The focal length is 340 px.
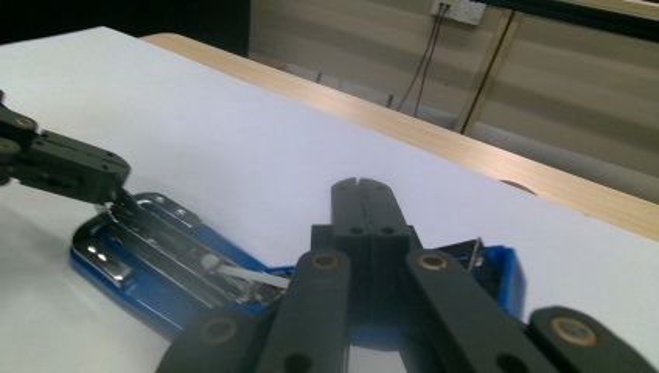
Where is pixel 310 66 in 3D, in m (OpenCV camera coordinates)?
(-0.084, -0.535, 1.505)

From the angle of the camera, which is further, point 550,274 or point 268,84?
point 268,84

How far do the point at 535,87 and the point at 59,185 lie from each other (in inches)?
54.91

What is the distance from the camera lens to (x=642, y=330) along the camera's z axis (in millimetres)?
188

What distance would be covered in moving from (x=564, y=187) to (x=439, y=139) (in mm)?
130

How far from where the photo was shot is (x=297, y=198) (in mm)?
240

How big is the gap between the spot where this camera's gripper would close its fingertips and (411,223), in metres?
0.13

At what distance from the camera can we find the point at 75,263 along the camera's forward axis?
17.2 centimetres

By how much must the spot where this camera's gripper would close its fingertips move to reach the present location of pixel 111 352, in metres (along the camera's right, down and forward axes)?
(-0.105, 0.067, 0.035)

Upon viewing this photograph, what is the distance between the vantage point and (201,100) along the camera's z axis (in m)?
0.33

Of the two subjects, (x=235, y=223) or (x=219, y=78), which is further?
(x=219, y=78)

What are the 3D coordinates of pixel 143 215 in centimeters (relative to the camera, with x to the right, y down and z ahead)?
(-9.9, 1.6, 18.0)

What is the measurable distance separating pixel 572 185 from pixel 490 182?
0.12 meters

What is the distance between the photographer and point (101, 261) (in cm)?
16.5

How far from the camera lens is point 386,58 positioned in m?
1.34

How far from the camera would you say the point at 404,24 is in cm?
125.3

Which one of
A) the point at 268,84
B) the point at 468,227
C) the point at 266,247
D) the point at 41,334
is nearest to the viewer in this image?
the point at 41,334

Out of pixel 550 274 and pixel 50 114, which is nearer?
pixel 550 274

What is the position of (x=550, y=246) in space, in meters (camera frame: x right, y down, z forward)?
(0.153, 0.042, 0.232)

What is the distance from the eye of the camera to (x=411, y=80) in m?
1.35

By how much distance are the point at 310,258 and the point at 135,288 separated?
0.13 m

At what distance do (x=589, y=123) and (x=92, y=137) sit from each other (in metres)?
1.44

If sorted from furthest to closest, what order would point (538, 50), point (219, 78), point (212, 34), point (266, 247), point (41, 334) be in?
point (538, 50) > point (212, 34) > point (219, 78) > point (266, 247) > point (41, 334)

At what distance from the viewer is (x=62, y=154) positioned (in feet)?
0.50

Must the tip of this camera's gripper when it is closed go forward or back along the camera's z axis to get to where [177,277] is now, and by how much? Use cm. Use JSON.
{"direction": "forward", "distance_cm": 4.5}

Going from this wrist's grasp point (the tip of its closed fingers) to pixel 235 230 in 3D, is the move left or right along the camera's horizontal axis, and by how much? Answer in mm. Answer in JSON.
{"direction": "left", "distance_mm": 67}

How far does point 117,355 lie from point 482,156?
348mm
